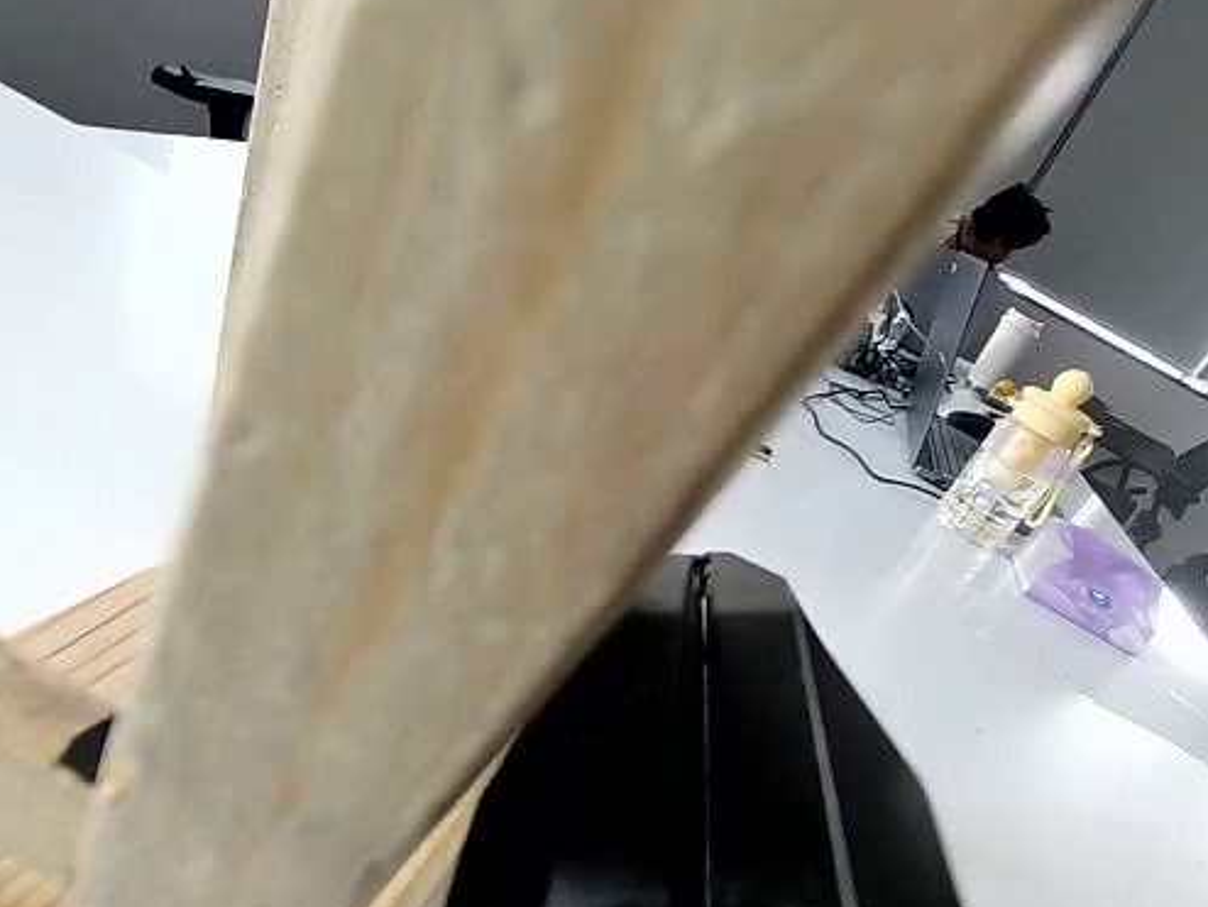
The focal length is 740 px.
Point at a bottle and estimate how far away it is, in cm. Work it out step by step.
Location: (1011, 482)
Edges: (990, 431), (1062, 482)
Size in the image = √((1062 − 990)² + (482 − 431)²) = 88 px
Real size ≈ 8.5 cm
Distance from the camera = focal length × real size ÷ size in the image = 740 × 8.5 ÷ 88 = 71.5 cm
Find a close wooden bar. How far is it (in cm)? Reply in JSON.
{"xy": [607, 157], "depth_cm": 4.3}
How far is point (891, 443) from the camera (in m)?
0.90
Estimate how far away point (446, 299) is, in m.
0.05
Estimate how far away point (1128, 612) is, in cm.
67.8
